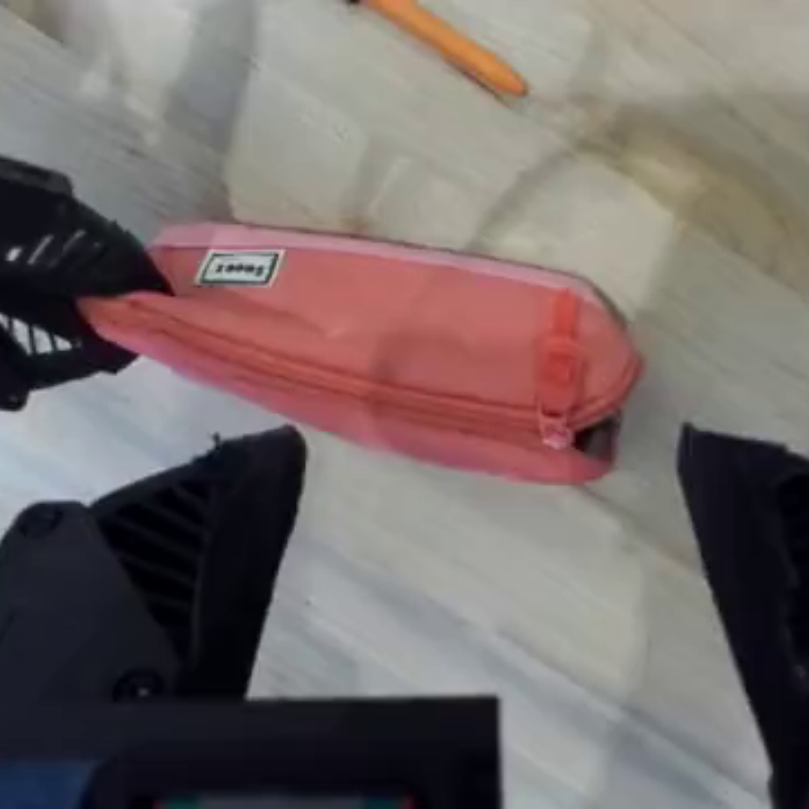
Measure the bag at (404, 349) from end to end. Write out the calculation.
Physical span ≈ 20.0 cm
Endpoints: (124, 295), (630, 393)
Span in pixels = √((630 - 124)² + (393 - 295)²) = 515 px
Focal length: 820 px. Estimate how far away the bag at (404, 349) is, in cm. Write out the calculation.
Distance from the camera = focal length · physical span / span in pixels = 820 · 20.0 / 515 = 31.8 cm
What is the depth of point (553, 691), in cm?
43.8
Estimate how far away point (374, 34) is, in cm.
36.2
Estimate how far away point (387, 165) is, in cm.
37.7
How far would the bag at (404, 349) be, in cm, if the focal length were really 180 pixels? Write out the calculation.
Distance from the camera = focal length · physical span / span in pixels = 180 · 20.0 / 515 = 7.0 cm
